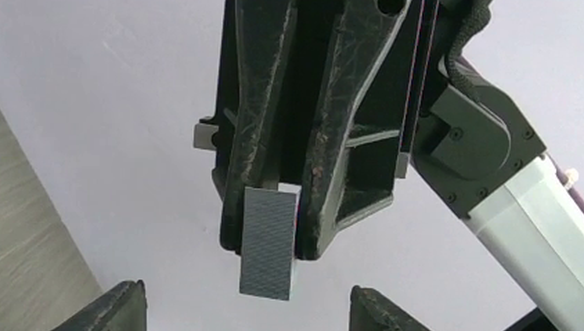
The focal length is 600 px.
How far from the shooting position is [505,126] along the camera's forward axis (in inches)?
11.83

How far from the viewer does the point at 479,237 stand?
1.130 feet

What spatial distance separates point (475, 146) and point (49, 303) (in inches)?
16.53

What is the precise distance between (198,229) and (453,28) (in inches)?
18.73

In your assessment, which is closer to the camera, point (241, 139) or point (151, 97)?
point (241, 139)

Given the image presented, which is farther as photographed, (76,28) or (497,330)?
(497,330)

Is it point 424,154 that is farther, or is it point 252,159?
point 424,154

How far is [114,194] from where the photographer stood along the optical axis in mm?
688

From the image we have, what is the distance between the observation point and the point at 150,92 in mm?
674

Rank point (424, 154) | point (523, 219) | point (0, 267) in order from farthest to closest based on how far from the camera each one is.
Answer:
point (0, 267), point (523, 219), point (424, 154)

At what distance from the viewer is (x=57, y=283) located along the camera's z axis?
57.4cm

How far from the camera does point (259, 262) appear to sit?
0.136m

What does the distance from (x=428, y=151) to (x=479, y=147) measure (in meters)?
0.024

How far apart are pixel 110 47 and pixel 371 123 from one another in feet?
1.734

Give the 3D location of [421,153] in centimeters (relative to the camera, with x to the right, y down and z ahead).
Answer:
(6.3, -0.5, 30.0)

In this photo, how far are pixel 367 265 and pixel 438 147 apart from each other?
45.3 cm

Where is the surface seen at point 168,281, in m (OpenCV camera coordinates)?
(-0.151, 0.142, 0.712)

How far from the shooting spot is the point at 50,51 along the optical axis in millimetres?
656

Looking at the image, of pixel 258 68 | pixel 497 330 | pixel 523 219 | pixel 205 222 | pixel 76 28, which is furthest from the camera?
pixel 497 330

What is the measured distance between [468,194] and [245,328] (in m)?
0.477

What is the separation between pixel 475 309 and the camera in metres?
0.753

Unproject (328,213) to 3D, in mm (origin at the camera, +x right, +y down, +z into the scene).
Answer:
(9, 12, 148)

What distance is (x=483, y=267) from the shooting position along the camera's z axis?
0.743 meters
